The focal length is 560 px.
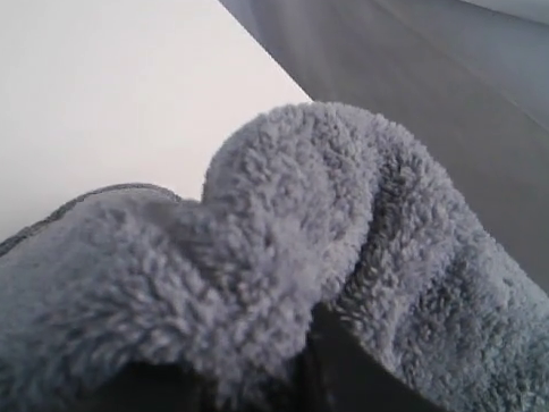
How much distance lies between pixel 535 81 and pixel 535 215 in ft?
0.723

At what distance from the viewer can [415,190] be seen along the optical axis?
0.444 feet

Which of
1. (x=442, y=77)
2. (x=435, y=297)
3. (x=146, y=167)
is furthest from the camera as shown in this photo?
(x=442, y=77)

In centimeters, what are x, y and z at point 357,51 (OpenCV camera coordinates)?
(14.9, -27.6, 100.7)

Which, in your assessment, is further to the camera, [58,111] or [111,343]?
[58,111]

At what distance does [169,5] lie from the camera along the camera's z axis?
1.681ft

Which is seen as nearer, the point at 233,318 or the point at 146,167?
the point at 233,318

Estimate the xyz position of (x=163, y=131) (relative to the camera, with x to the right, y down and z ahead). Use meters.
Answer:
(-0.086, -0.059, 0.432)

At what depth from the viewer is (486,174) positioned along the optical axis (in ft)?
3.080

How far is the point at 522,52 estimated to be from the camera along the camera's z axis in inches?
31.48

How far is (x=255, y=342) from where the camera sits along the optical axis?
0.084 m

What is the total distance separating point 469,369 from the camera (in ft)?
0.481

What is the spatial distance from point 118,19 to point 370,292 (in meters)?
0.425

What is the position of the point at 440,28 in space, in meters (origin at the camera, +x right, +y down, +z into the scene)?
(0.254, -0.271, 0.872)

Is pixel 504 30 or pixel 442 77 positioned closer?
pixel 504 30

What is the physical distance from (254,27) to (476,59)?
0.496 meters

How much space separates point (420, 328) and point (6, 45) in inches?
15.94

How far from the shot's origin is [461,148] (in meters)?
0.949

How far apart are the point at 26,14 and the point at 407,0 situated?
0.624 meters

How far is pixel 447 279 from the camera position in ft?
0.475

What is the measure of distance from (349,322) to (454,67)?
2.746 ft

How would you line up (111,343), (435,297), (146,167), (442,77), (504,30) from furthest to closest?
(442,77), (504,30), (146,167), (435,297), (111,343)

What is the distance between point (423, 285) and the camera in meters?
0.141
